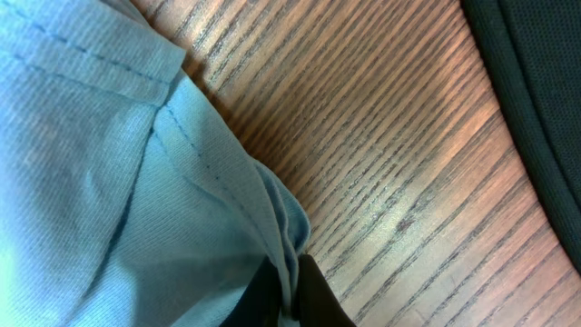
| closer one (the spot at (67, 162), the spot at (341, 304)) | The spot at (67, 162) |
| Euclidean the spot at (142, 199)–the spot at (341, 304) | 0.076 m |
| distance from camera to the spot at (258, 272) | 0.077 m |
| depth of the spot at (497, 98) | 0.091 m |
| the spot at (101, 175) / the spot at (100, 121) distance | 0.015 m |
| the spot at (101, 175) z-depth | 0.080 m |
